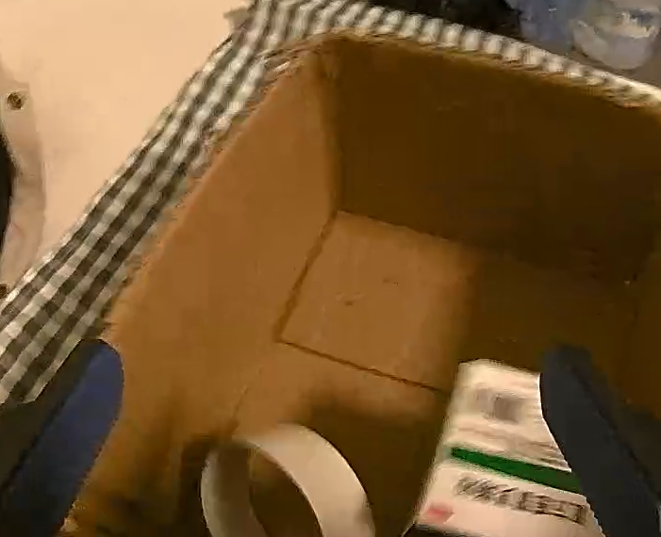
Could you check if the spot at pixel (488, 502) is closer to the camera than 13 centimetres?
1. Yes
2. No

2

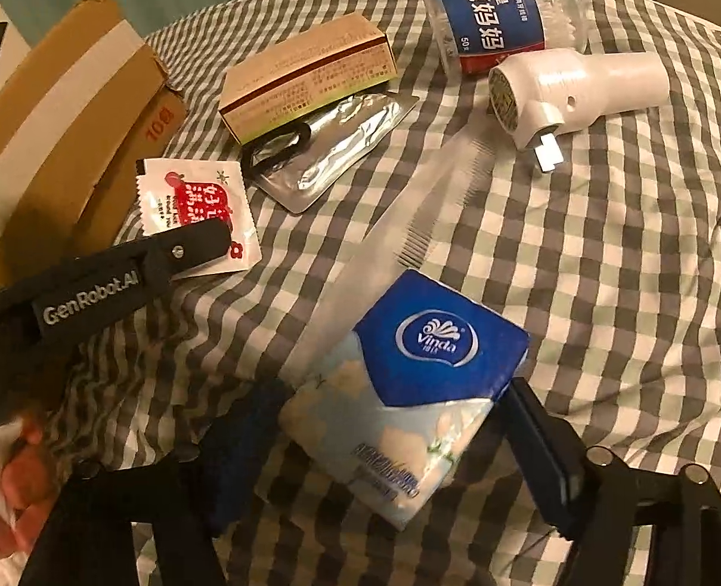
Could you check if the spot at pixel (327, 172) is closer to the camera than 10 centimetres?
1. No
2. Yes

1

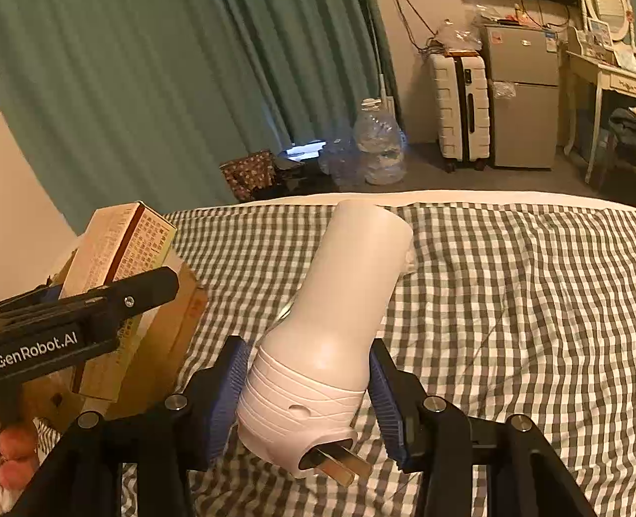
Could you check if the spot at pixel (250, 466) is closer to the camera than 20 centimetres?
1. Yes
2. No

2

